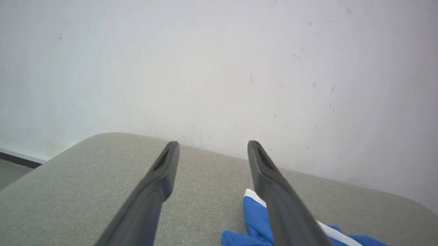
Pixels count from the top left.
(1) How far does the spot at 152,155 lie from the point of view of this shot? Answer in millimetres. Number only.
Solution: 424
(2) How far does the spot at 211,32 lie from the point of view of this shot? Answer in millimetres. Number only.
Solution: 530
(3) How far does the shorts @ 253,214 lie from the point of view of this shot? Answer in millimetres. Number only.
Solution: 280
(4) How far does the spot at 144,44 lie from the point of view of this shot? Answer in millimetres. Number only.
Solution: 555
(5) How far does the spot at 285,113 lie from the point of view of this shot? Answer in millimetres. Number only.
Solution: 602
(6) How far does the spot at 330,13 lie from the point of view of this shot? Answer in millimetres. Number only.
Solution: 488
